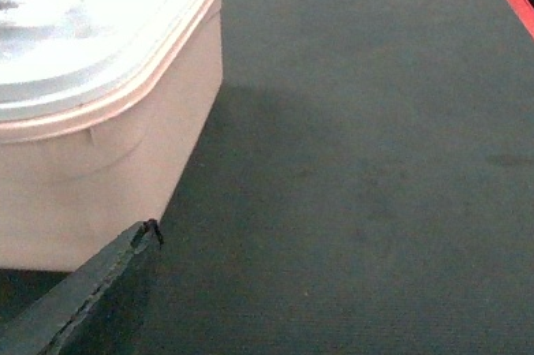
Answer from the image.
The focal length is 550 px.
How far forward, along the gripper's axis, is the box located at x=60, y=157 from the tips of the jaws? around 0.163 m
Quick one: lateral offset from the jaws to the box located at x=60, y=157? left 0.154 m
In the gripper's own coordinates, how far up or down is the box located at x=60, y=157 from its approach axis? down 0.096 m
